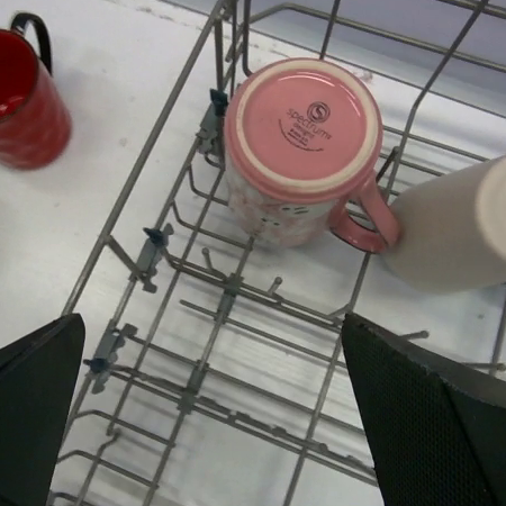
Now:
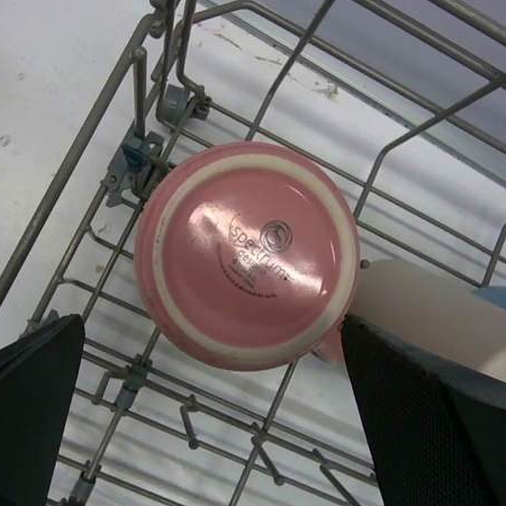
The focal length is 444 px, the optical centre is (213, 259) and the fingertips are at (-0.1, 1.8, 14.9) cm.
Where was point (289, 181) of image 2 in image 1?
[324, 78]
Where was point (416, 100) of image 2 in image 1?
[426, 47]
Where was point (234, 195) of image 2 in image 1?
[286, 89]
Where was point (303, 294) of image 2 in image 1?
[341, 147]
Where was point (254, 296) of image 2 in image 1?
[308, 150]
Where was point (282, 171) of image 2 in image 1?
[317, 71]
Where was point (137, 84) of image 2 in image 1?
[217, 41]
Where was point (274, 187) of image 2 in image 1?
[314, 82]
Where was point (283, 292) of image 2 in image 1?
[328, 147]
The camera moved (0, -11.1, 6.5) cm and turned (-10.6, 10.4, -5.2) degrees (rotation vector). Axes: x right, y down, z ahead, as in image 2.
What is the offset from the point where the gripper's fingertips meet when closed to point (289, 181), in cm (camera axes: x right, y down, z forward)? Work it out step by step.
Same point in image 1: (324, 78)
Lens distortion: small
With the camera's turn undone = (324, 78) rotated by (10.6, -10.4, 5.2) degrees = (268, -10)
Shift in y = -10 − 181 = -191 px
Pixels from centre = -10 − 259 = -269 px
Depth = (focal length × move down − pixels from centre × move ahead) / shift = (444 × (-11.1) − (-269) × 6.5) / (-191) = (-4928.4 − (-1748.5)) / (-191) = -3179.9 / (-191) = 16.6 cm
Right of the camera = (x − centre x) × depth / focal length = (289 − 213) × 16.6 / 444 = 2.8 cm
Down from the camera = (y − centre y) × depth / focal length = (181 − 259) × 16.6 / 444 = -2.9 cm
Offset = (right, down, depth) − fingertips = (2.8, -2.9, 16.6) − (-0.1, 1.8, 14.9) = (2.9, -4.7, 1.7) cm
If I closed now, would that point be between the fingertips? no
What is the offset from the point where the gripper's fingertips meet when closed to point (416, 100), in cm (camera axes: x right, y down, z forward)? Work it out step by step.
Same point in image 1: (426, 47)
Lens distortion: small
With the camera's turn undone = (426, 47) rotated by (10.6, -10.4, 5.2) degrees = (373, -25)
Shift in y = -25 − 100 = -125 px
Pixels from centre = -25 − 259 = -284 px
Depth = (focal length × move down − pixels from centre × move ahead) / shift = (444 × (-11.1) − (-284) × 6.5) / (-125) = (-4928.4 − (-1846)) / (-125) = -3082.4 / (-125) = 24.7 cm
Right of the camera ≈ 11.4 cm
Down from the camera ≈ -8.9 cm
Offset = (right, down, depth) − fingertips = (11.4, -8.9, 24.7) − (-0.1, 1.8, 14.9) = (11.5, -10.7, 9.8) cm
If I closed now, would that point be between the fingertips? no
